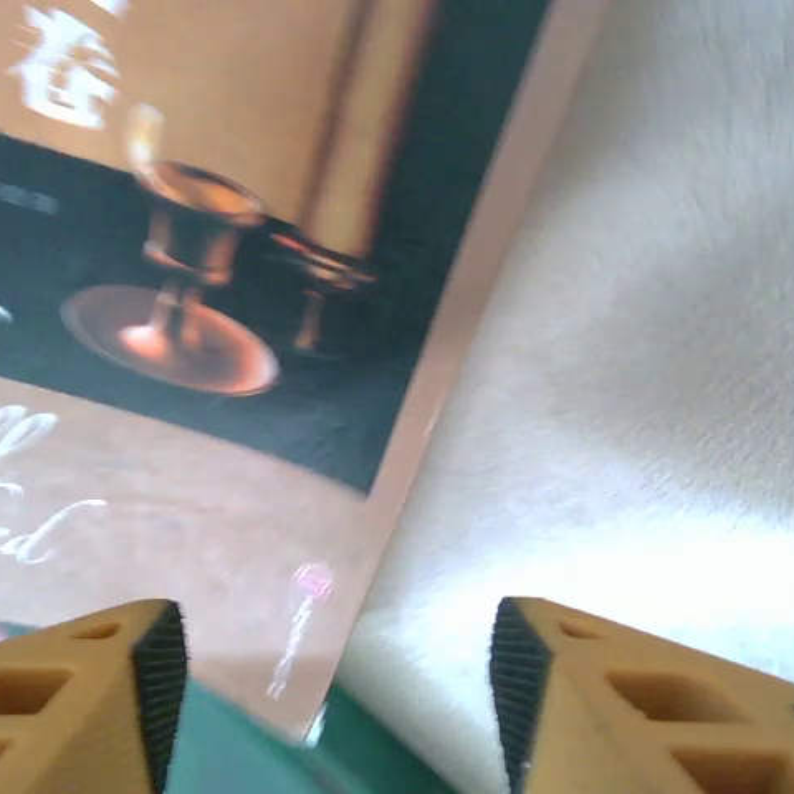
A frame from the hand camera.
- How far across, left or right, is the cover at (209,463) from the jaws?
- Best guess: 26 millimetres to the left.
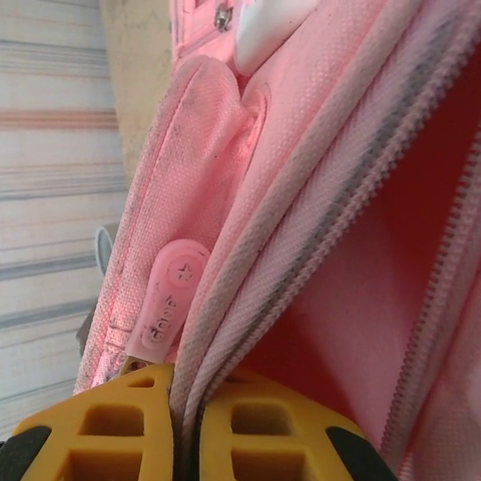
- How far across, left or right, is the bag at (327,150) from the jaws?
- Best guess: 21 millimetres to the right.
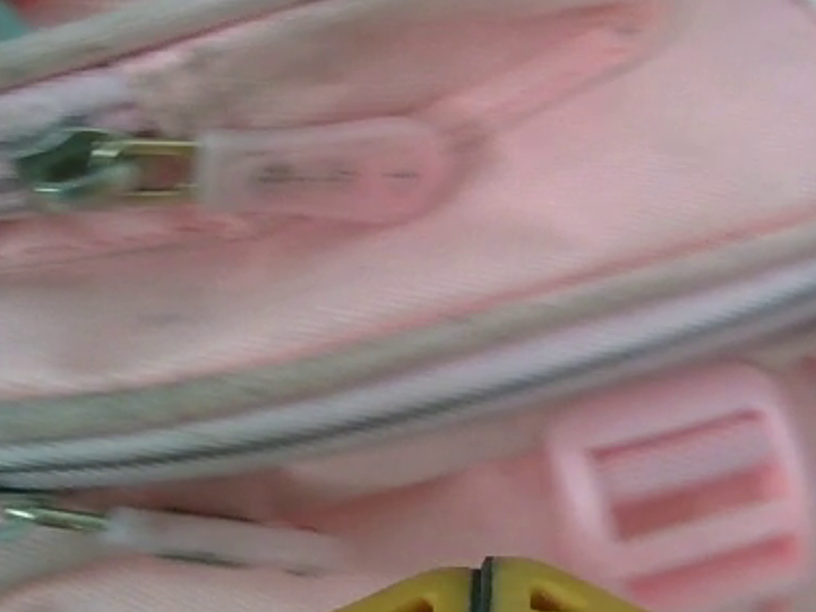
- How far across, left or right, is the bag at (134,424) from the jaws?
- Best guess: 38 millimetres to the left.
